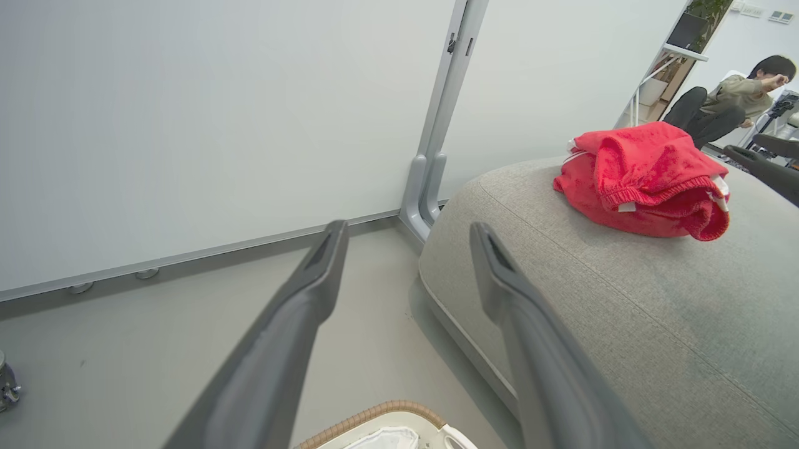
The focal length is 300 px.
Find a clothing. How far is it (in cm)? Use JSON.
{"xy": [639, 179], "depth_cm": 33.3}
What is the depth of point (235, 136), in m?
0.480
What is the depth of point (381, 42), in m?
0.522
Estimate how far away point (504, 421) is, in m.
0.504
